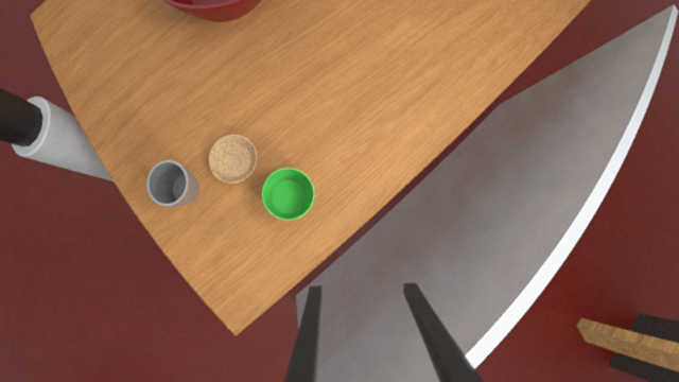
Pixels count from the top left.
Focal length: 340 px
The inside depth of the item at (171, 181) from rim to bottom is 6 centimeters.
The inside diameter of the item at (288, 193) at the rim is 5 centimeters.
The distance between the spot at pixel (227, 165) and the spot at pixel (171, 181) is 7 centimeters.
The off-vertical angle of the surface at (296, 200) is 90°.
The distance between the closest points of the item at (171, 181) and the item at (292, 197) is 8 centimeters.
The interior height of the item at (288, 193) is 4 centimeters.
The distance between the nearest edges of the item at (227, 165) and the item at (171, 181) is 2 centimeters.
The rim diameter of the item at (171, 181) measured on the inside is 4 centimeters.
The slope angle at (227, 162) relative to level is 0°.
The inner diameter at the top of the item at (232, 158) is 5 centimeters.
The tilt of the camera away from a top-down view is 10°.
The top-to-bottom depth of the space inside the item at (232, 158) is 1 centimeter.
